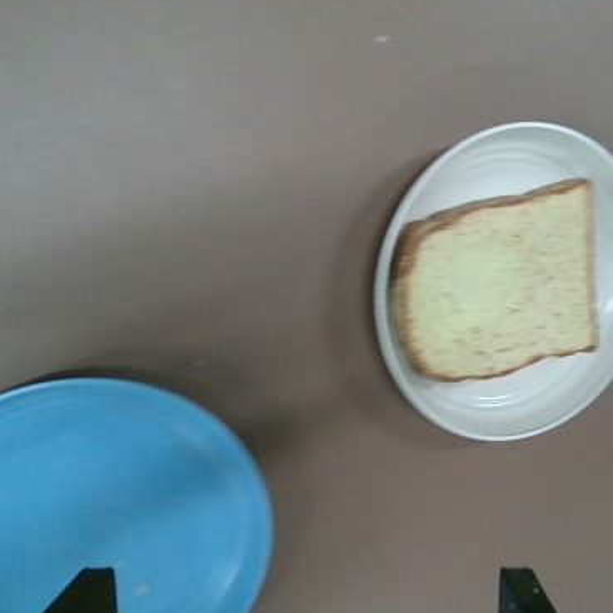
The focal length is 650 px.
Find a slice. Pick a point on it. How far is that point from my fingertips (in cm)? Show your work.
Where the fingertips would meet: at (310, 580), depth ≈ 16.4 cm
Slice: at (491, 279), depth ≈ 39.4 cm
Ahead = object depth - fingertip depth = 39.4 - 16.4 = 23.0 cm
Right of the fingertips ≈ 9.6 cm
Down from the fingertips ≈ -9.6 cm
Straight-line distance = √(ahead² + right² + down²) = √(23.0² + 9.6² + (-9.6)²) = 26.7 cm
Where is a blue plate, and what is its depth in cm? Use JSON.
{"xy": [57, 478], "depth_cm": 34.3}
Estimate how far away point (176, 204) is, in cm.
34.3
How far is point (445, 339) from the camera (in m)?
0.39
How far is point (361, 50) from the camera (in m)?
0.36
